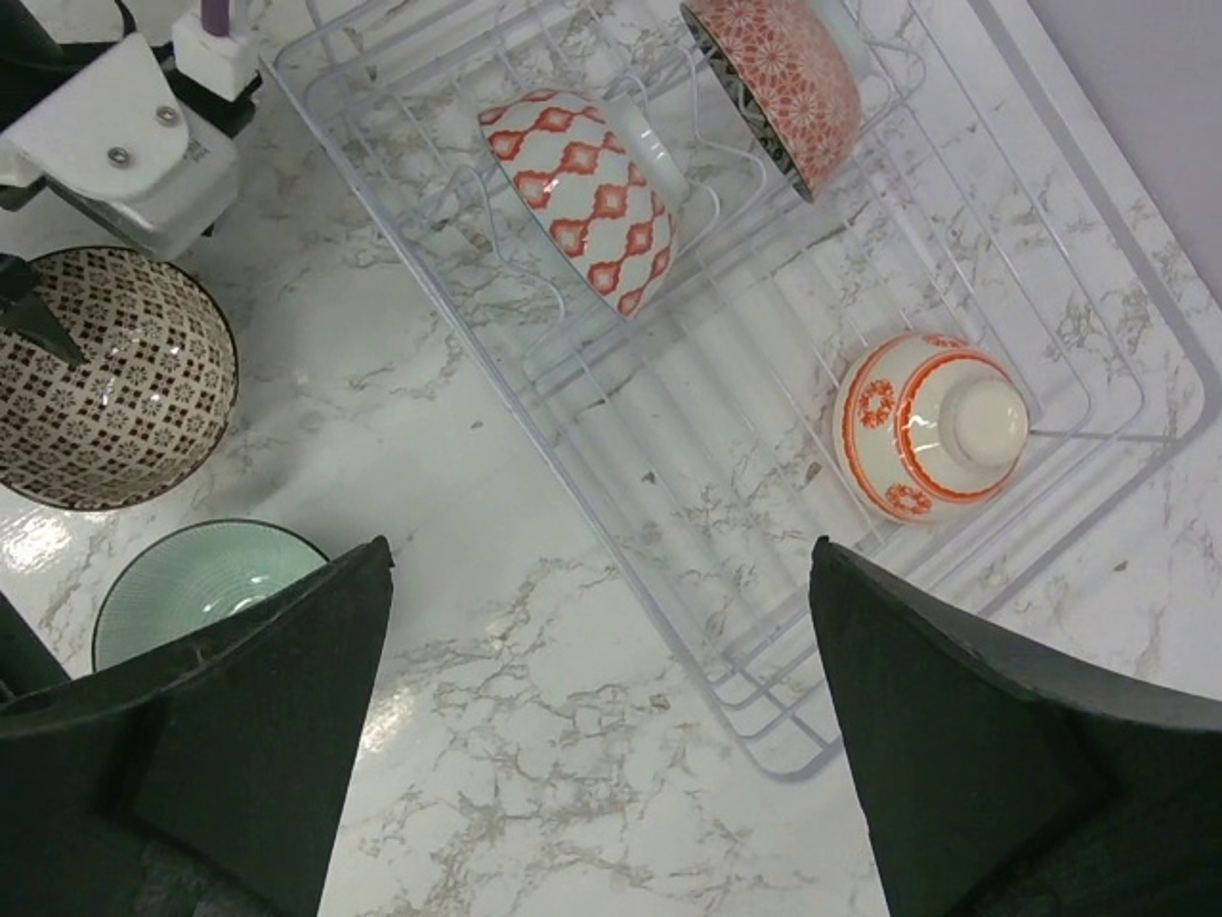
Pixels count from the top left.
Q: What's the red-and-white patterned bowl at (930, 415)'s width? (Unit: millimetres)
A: 95
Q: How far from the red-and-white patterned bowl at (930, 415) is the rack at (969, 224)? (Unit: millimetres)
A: 171
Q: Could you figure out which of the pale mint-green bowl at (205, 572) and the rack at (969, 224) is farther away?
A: rack
